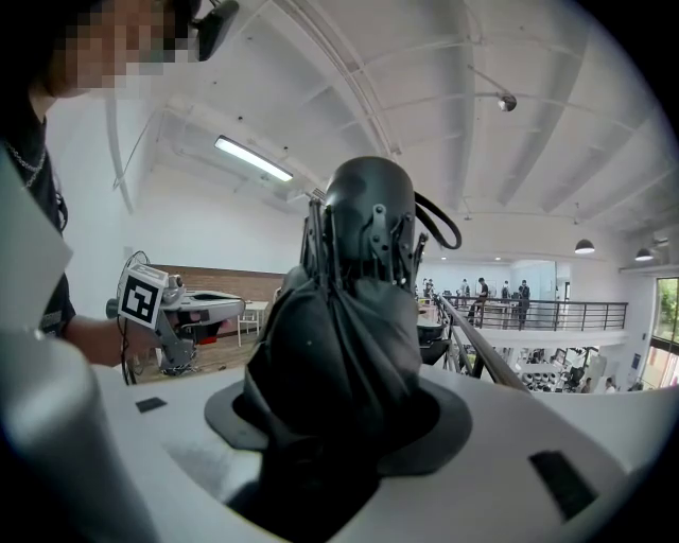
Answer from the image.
How much distance separates the camera from point (334, 125)? A rough figure will do. Answer: 6 feet
Can you tell how far point (210, 284) is from the camera? A rough figure will do. Answer: 8 feet
How far does the camera sit from point (462, 174)? A rough figure will do. Answer: 8 feet
